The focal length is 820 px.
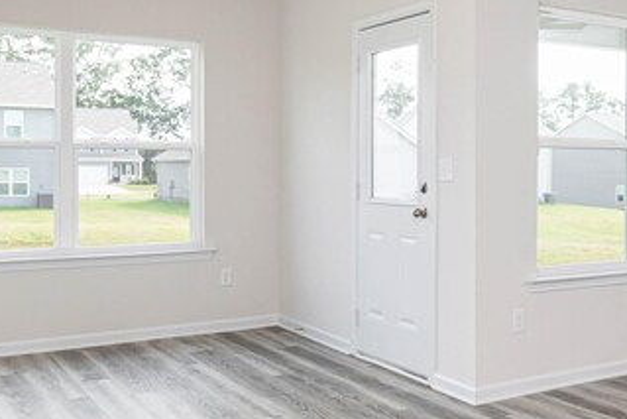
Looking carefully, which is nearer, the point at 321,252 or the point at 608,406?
the point at 608,406

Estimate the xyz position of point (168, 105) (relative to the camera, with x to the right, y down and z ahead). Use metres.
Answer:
(-1.01, -0.74, 5.96)

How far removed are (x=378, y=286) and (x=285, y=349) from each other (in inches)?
33.6

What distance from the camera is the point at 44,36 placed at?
5555mm

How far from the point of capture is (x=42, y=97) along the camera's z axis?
5.60 meters

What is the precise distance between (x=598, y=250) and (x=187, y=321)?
2905 millimetres

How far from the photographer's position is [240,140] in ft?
20.0

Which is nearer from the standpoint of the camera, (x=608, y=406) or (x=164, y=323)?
(x=608, y=406)

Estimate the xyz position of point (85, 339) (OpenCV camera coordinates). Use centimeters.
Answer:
(-145, 83, 565)

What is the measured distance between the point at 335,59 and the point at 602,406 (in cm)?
272

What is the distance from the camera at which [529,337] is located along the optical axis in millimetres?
4237

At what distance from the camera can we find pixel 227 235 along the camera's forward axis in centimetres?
607

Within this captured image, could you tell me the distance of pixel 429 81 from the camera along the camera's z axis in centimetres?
440

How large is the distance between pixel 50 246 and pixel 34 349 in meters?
0.65

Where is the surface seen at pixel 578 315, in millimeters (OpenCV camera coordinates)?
(1448, 583, 4393)

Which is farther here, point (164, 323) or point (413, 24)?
point (164, 323)

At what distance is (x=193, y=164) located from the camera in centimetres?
600

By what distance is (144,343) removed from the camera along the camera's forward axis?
5.73 metres

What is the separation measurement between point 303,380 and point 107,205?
2008 millimetres

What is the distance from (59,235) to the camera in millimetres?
5657

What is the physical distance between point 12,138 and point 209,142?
4.09 feet
